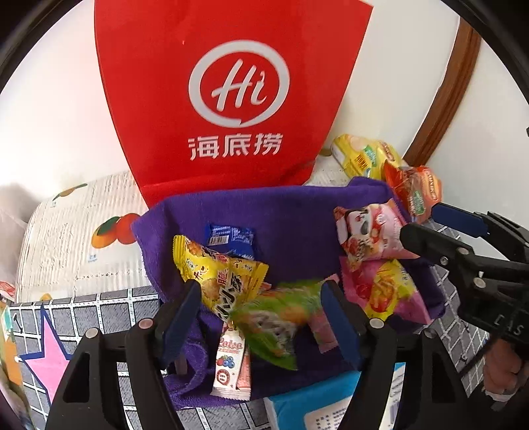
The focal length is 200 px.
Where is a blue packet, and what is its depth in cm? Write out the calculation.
Position in the image: (230, 240)
Endpoints: (205, 239), (251, 244)
Size in pixels = sqrt((251 - 205)^2 + (244 - 239)^2) = 46 px
True size: about 4.9 cm
Depth = focal length * true size / size in pixels = 200 * 4.9 / 46 = 21.3 cm
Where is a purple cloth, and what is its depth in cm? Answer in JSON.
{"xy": [293, 223], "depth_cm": 24.5}
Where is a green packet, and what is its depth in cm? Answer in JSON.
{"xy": [268, 321], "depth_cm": 14.6}
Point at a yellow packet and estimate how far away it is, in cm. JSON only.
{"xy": [228, 281], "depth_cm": 15.4}
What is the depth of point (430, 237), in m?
0.09
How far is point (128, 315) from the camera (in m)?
0.16
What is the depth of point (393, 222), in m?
0.18
